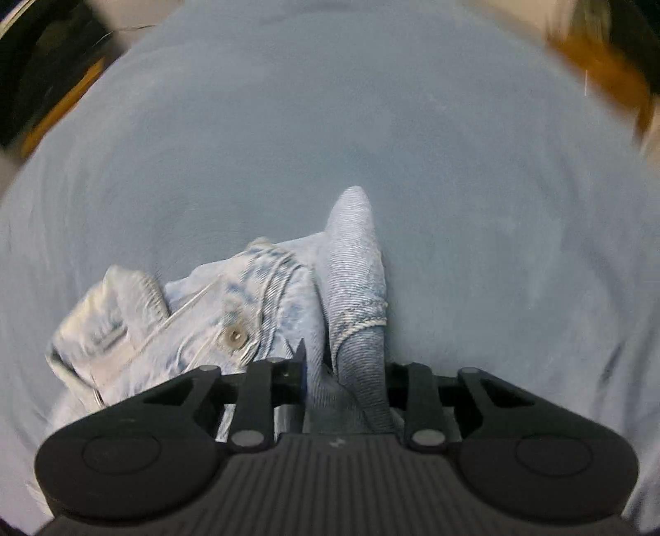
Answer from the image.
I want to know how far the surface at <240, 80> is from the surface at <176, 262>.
25.7 cm
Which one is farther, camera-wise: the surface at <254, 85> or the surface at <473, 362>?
the surface at <254, 85>
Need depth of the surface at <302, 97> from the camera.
30.1 cm
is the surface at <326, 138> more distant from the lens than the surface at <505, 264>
yes
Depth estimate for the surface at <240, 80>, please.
33.0 cm
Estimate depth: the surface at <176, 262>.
25.5 cm
